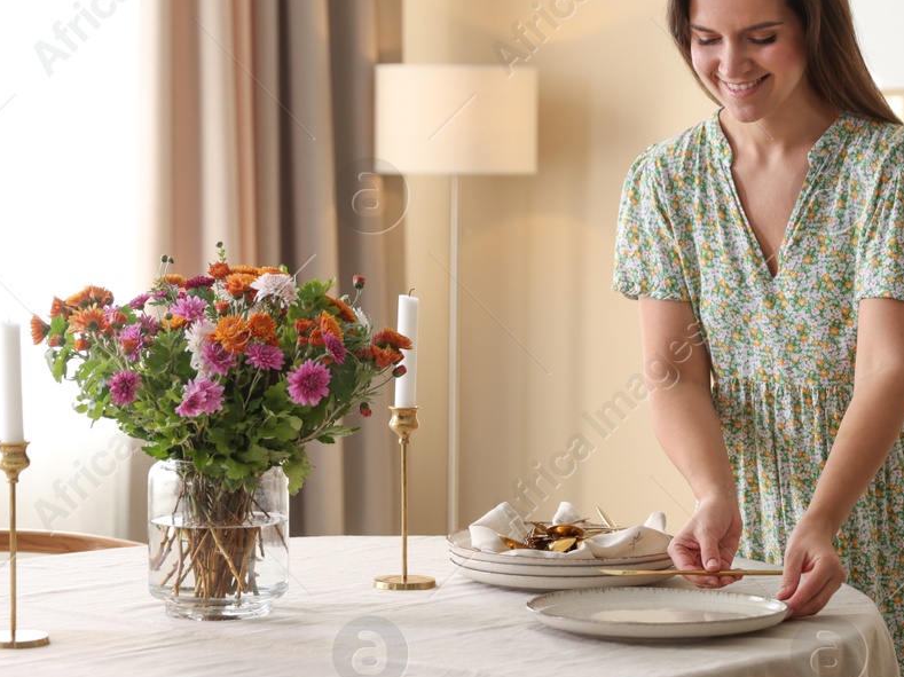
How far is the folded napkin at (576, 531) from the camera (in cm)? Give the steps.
Endpoints: (468, 527), (671, 537)
Real span ≈ 23.2 cm
Apparent span = √((671 - 468)² + (537 - 527)²) = 203 px
Focal length ≈ 1780 px
Depth = focal length × real span / apparent span = 1780 × 23.2 / 203 = 203.4 cm
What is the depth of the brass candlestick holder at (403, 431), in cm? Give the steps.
Endpoints: (404, 407), (404, 590)
Real span ≈ 21.0 cm
Apparent span = 590 - 407 = 183 px
Depth = focal length × real span / apparent span = 1780 × 21.0 / 183 = 204.3 cm
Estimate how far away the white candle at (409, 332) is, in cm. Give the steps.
Endpoints: (406, 294), (404, 409)
Real span ≈ 12.7 cm
Apparent span = √((406 - 404)² + (409 - 294)²) = 115 px
Depth = focal length × real span / apparent span = 1780 × 12.7 / 115 = 196.6 cm
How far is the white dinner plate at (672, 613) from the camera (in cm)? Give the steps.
Endpoints: (532, 613), (786, 613)
Real span ≈ 26.1 cm
Apparent span = 786 - 532 = 254 px
Depth = focal length × real span / apparent span = 1780 × 26.1 / 254 = 182.9 cm
